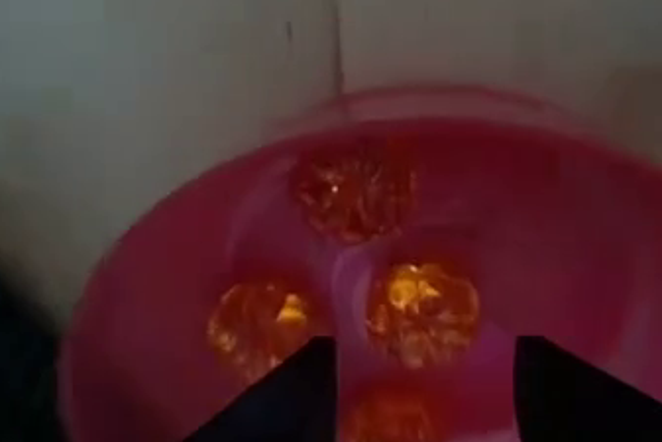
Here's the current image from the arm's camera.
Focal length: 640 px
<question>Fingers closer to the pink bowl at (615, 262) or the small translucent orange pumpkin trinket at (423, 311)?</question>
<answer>small translucent orange pumpkin trinket</answer>
